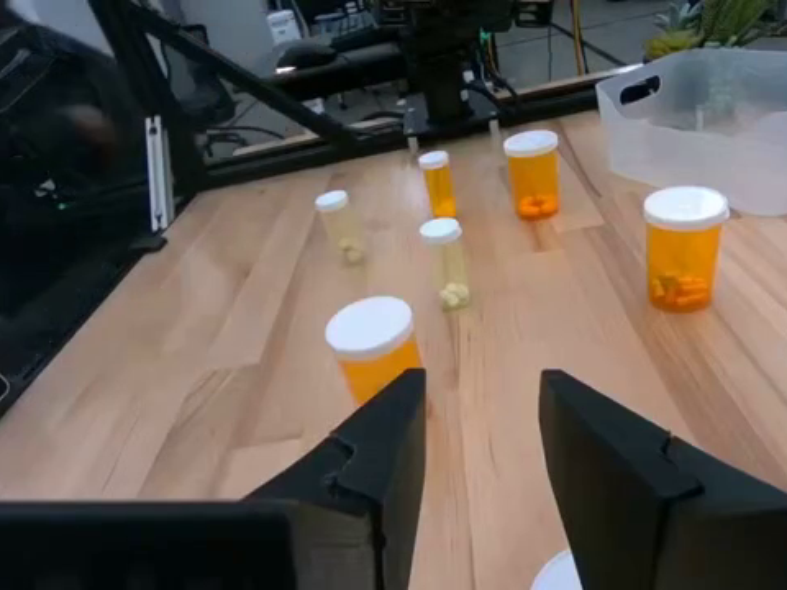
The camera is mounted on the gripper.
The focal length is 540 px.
Laterally, the round white cap near (x=528, y=145) lies away from the gripper tips by 6 cm right.
To point straight at the round white cap near (x=528, y=145), the robot's hand shifts in its camera picture up.
Only counting the approach direction, the round white cap near (x=528, y=145) is forward of the fingertip plane by 36 cm.
